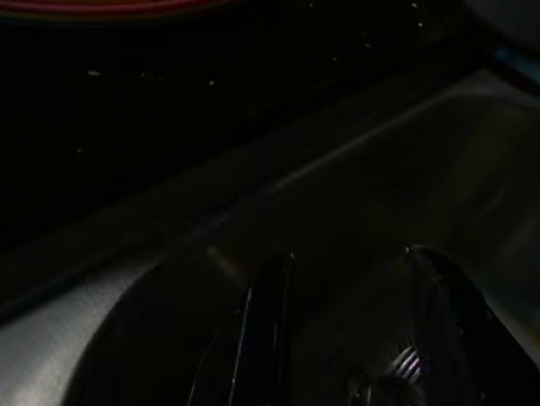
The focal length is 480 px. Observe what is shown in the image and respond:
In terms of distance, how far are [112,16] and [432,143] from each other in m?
0.198

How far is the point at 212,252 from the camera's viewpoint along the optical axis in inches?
7.98

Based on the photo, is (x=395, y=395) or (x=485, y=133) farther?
(x=395, y=395)

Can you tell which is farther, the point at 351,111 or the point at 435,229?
the point at 435,229

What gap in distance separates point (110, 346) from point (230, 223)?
65 millimetres

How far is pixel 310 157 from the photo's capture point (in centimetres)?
22.7

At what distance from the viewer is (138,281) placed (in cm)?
17.7

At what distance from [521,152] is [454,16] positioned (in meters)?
0.101

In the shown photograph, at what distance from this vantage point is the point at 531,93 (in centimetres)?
30.7

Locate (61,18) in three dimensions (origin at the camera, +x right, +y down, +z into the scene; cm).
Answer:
(-7.7, -6.8, 18.3)

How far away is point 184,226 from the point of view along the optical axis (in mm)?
189

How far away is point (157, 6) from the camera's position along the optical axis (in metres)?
0.197

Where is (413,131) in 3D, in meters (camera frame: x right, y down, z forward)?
(0.086, -0.043, 0.280)

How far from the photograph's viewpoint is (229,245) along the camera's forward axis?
21.0 centimetres

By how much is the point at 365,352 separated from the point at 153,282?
0.236 meters

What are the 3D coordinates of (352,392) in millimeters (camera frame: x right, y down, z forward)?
(61, 140, 354)

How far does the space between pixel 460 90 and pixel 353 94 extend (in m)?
0.103

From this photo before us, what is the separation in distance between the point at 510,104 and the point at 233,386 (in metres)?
0.297

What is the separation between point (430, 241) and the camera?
0.373 m

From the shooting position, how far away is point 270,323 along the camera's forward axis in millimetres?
82

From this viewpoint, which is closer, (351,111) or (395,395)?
(351,111)

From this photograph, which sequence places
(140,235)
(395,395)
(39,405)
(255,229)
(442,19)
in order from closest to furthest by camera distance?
(39,405) < (140,235) < (255,229) < (442,19) < (395,395)

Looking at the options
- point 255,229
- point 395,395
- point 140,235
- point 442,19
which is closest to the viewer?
point 140,235
